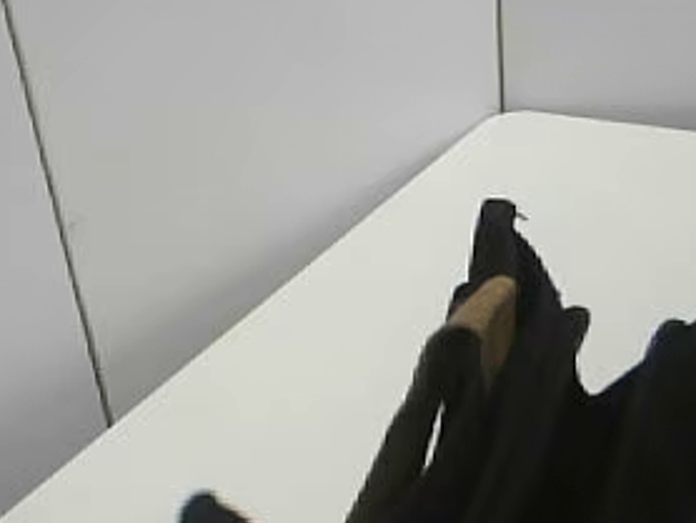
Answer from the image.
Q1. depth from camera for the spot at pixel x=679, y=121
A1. 0.838 m

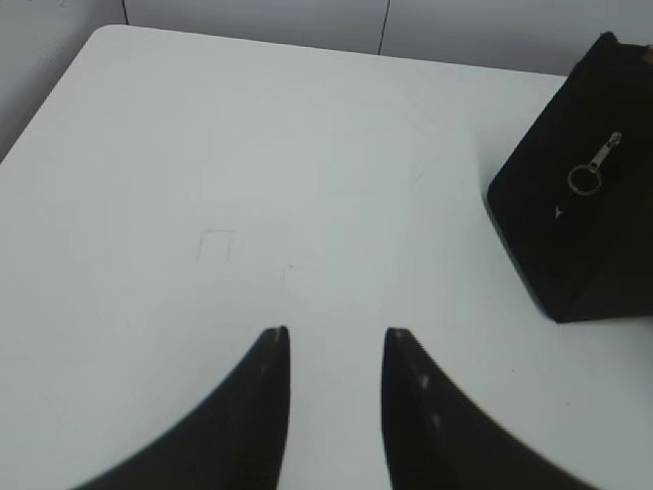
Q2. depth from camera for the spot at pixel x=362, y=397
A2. 0.342 m

